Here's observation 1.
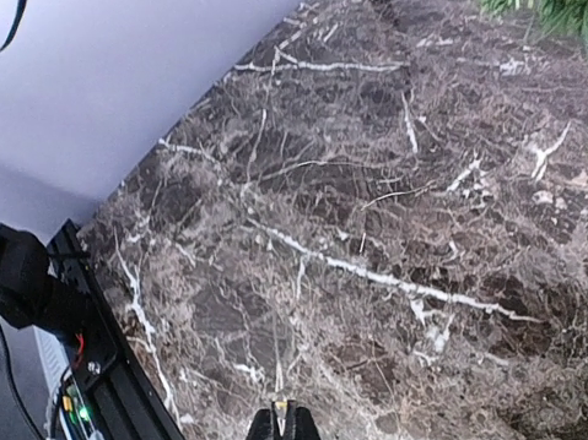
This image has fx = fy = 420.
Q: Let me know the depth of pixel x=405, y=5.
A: About 19.7 inches.
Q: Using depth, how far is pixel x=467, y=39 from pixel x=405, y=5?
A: It comes to 5.2 inches.
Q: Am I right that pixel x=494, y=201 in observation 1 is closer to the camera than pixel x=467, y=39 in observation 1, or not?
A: yes
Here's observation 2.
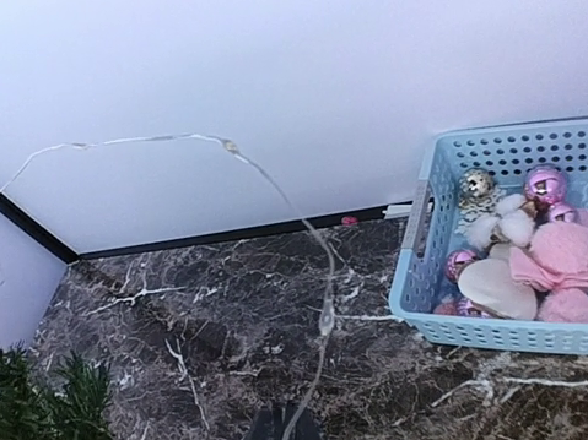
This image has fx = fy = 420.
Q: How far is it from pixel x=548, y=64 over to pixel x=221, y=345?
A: It's about 19.1 inches.
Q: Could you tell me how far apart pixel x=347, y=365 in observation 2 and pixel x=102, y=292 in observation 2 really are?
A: Close to 21.1 inches.
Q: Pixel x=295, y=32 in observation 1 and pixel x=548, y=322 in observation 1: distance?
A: Close to 20.5 inches.
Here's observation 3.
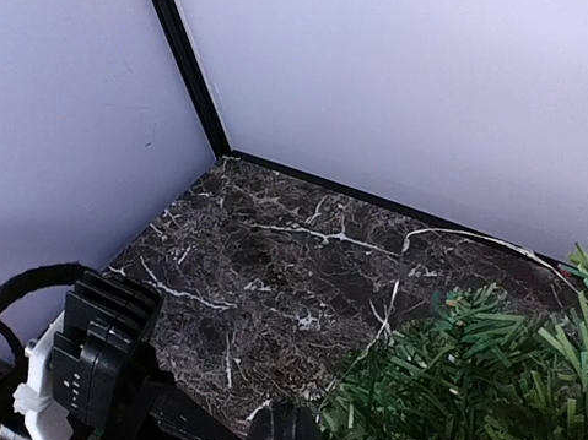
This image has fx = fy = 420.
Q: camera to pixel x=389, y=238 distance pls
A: Approximately 25.8 inches.
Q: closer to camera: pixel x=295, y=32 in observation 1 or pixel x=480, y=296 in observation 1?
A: pixel x=480, y=296 in observation 1
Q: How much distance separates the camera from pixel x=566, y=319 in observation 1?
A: About 9.1 inches.
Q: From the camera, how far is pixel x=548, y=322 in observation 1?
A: Approximately 9.4 inches.
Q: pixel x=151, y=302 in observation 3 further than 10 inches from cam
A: no
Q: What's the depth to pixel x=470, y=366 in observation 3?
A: Approximately 4.7 inches.
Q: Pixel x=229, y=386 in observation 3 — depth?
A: Estimated at 21.1 inches.
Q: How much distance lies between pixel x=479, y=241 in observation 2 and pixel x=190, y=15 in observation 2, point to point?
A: Best guess: 14.3 inches.
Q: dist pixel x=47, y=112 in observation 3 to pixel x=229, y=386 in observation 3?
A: Close to 20.7 inches.
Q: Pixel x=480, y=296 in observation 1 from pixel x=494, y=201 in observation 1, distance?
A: I get 3.1 inches.
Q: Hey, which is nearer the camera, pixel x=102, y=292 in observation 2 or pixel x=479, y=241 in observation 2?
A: That would be pixel x=479, y=241 in observation 2.
